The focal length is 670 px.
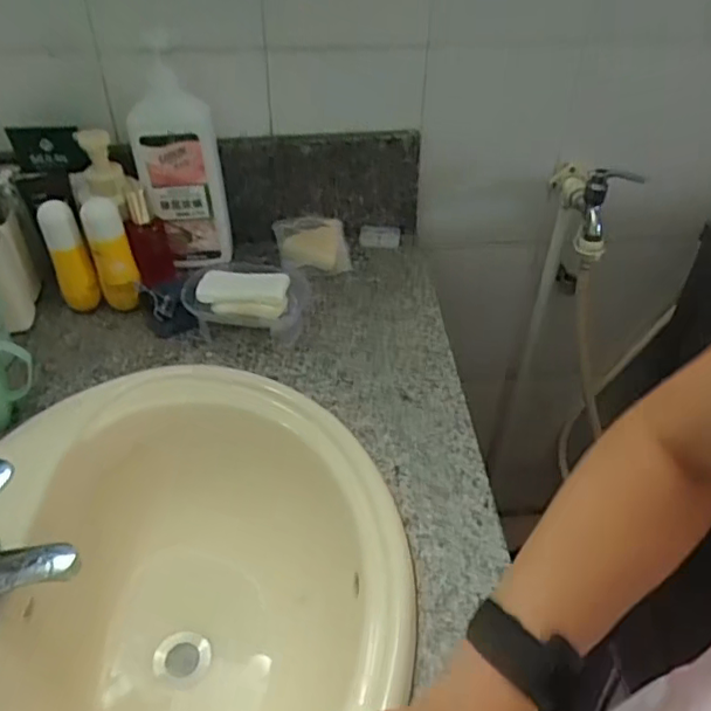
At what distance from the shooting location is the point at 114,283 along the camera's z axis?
2.680ft

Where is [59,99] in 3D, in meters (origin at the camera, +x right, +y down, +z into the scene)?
(-0.357, -0.308, 0.813)

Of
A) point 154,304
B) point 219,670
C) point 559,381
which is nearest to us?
point 219,670

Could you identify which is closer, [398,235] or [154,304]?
[154,304]

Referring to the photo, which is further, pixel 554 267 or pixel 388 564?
pixel 554 267

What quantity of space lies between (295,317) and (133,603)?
355 mm

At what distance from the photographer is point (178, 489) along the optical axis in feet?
2.360

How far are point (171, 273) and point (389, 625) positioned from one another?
1.723 ft

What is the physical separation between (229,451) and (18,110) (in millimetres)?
496

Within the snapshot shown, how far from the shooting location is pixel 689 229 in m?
1.072

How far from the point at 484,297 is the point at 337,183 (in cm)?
34.6

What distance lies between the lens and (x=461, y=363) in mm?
1213

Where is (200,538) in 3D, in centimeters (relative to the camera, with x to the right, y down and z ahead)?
(-16.6, 19.6, 72.2)

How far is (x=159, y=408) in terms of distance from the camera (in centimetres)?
71.1

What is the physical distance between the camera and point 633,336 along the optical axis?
121.9cm

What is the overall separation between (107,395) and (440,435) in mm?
359

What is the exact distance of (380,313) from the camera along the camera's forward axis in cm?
83.4

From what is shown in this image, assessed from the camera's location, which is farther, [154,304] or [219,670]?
[154,304]

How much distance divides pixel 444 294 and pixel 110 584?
659 mm

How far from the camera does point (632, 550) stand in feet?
1.268

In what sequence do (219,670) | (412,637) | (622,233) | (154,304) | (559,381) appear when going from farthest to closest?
(559,381)
(622,233)
(154,304)
(219,670)
(412,637)

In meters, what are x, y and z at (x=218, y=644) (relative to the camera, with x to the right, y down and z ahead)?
(-0.143, 0.300, 0.699)

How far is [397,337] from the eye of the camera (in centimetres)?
79.9
